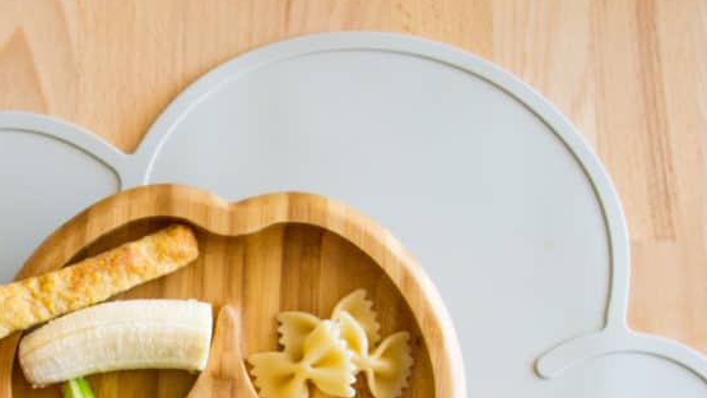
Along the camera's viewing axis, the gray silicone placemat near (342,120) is 57 cm out.
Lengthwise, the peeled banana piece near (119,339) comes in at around 8 cm.
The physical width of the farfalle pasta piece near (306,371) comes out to 3 cm.
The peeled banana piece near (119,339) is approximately 3 cm in width.
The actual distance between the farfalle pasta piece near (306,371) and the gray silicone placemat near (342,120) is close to 12 cm.
